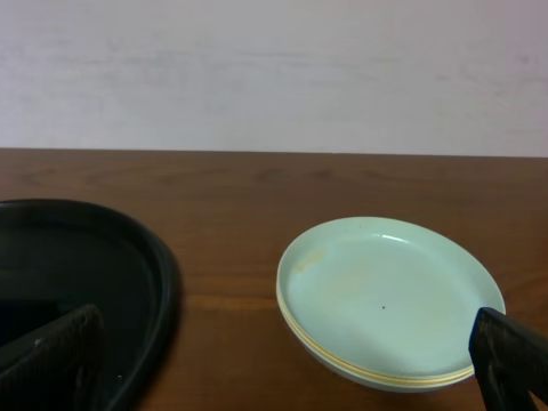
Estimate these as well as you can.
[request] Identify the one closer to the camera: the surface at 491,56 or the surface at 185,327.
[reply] surface at 185,327
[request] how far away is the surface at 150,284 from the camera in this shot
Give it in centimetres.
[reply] 32.6
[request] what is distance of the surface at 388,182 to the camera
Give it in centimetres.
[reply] 50.3
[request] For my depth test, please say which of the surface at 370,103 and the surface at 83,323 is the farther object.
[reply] surface at 370,103
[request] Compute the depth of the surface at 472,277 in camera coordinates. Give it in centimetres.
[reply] 31.5
